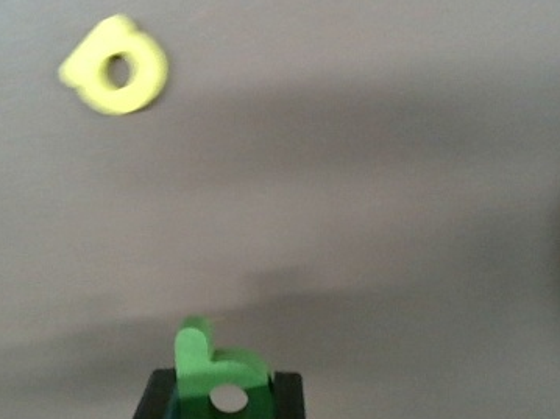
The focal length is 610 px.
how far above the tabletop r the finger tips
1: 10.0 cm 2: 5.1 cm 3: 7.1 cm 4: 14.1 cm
2
